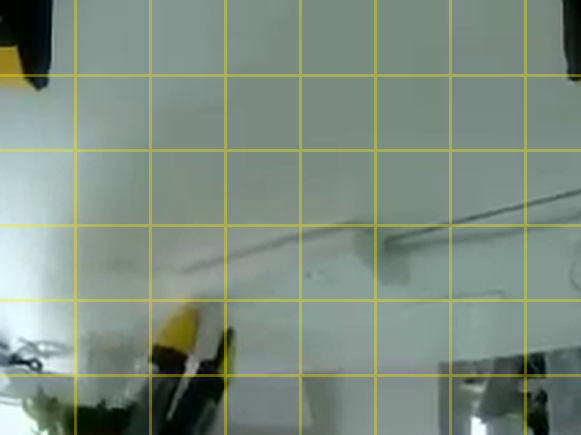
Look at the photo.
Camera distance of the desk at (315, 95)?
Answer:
around 19 centimeters
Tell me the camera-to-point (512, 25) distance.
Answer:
around 14 centimeters
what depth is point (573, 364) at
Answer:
around 96 centimeters
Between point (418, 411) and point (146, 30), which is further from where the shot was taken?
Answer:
point (418, 411)
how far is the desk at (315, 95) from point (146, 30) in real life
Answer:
around 7 centimeters
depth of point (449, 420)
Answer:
around 263 centimeters
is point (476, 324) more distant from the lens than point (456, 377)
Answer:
no
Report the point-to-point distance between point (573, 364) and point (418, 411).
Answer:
around 185 centimeters
